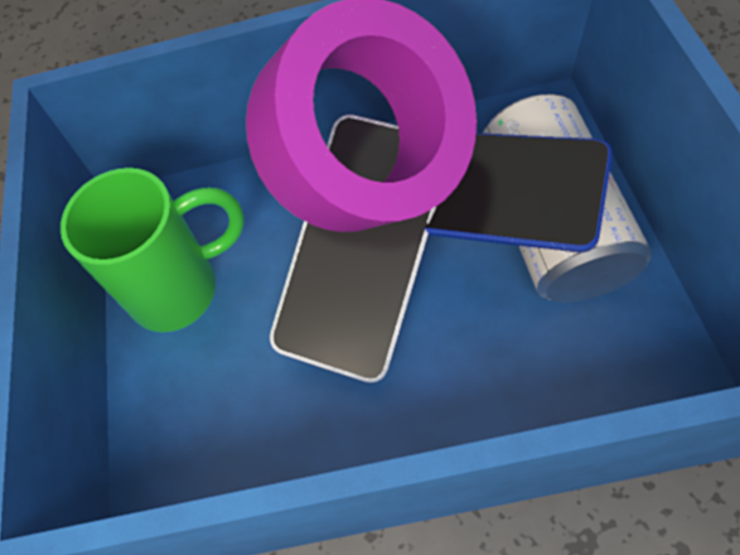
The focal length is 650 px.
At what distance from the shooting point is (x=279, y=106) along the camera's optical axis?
0.304m

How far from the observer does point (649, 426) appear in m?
0.278

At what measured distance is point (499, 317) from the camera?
430 mm

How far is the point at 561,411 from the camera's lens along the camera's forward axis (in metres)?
0.400

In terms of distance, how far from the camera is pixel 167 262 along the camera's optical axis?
379mm

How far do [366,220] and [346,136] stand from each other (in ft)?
0.318

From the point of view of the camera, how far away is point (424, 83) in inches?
13.98

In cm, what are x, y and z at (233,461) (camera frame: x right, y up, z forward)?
(-8.5, -11.3, 39.7)

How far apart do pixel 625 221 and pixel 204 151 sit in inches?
11.75

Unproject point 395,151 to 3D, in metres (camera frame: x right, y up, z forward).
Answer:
(0.015, 0.077, 0.400)

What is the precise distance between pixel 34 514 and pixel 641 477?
0.323 meters

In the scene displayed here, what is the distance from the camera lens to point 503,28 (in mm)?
456

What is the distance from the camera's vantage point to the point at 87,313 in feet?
1.369

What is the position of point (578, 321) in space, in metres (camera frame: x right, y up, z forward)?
(0.129, -0.027, 0.426)

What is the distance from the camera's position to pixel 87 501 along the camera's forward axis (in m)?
0.361
